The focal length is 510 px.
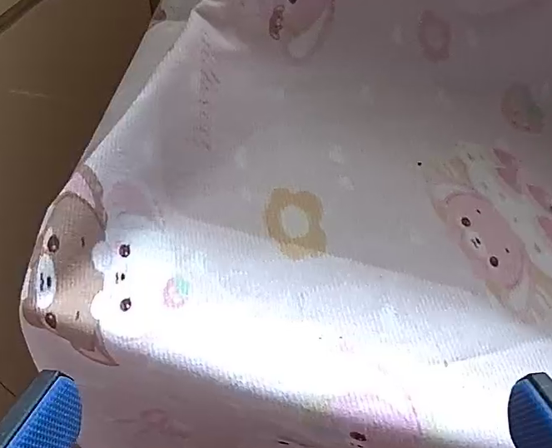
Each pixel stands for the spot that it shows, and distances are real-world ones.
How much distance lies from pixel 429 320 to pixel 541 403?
3.28 inches

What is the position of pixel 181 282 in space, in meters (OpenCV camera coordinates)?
(-0.034, 0.021, 0.183)

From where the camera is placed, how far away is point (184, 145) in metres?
0.210

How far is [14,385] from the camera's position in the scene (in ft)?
1.574

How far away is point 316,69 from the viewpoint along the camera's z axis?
24.3cm

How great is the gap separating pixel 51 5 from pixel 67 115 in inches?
4.59

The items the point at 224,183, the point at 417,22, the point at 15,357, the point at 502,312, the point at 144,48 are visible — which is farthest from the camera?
the point at 15,357

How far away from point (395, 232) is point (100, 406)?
0.164 m

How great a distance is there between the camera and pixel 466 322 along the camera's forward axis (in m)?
0.172

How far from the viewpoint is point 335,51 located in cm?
24.6

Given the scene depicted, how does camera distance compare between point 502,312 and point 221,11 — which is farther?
point 221,11

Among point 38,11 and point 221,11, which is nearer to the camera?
point 221,11

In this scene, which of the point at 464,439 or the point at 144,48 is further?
the point at 144,48

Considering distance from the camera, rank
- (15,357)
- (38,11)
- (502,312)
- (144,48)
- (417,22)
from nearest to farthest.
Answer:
(502,312), (417,22), (144,48), (38,11), (15,357)

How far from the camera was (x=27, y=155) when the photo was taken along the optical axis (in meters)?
0.432

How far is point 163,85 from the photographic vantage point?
203 millimetres

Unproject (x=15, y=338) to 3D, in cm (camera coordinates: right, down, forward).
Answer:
(-26.8, 11.7, 46.8)

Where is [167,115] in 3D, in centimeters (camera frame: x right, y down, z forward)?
(-4.5, -4.5, 20.5)

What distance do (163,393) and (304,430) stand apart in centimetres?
5.5

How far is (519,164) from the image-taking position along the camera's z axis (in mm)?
227

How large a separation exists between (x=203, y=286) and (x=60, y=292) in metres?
0.055

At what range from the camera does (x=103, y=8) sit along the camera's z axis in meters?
0.487

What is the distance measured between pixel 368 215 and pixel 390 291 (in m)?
0.037
